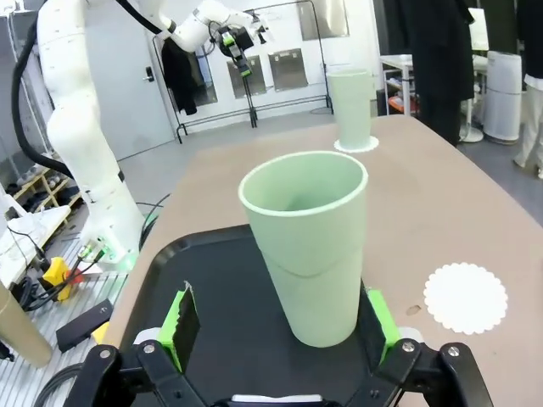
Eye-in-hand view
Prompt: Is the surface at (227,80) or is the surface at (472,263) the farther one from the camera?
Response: Of the surface at (227,80) and the surface at (472,263), the more distant from the viewpoint is the surface at (227,80).

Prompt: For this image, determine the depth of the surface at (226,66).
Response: In this image, the depth of the surface at (226,66) is roughly 357 centimetres.

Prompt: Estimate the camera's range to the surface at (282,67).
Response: The depth at the surface at (282,67) is 359 centimetres.

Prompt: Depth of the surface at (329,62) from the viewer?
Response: From the viewpoint of this photo, the surface at (329,62) is 359 centimetres away.

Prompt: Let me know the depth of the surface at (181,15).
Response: Judging by eye, the surface at (181,15) is 316 centimetres from the camera.

